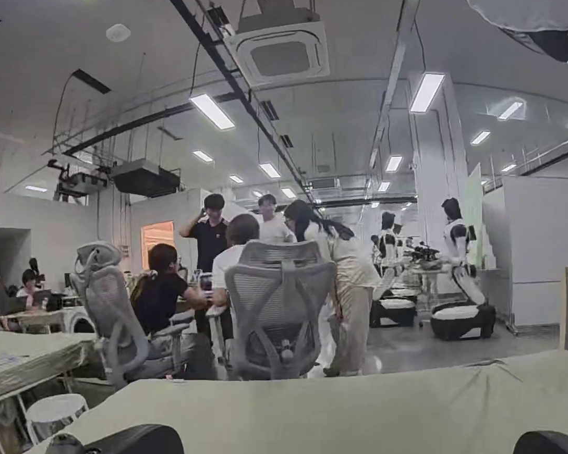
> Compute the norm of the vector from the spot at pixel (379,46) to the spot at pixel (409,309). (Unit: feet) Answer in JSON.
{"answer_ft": 15.3}
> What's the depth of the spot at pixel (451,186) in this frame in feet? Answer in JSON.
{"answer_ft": 17.8}
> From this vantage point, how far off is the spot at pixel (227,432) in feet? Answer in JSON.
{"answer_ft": 2.3}
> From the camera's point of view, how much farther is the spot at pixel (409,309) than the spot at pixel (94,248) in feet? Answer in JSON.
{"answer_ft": 6.7}
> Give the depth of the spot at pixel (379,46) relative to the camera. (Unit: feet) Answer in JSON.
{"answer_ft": 15.7}
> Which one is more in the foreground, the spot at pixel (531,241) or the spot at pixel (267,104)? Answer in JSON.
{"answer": "spot at pixel (531,241)"}
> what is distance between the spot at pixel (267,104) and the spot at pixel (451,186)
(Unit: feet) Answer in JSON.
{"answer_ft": 15.2}
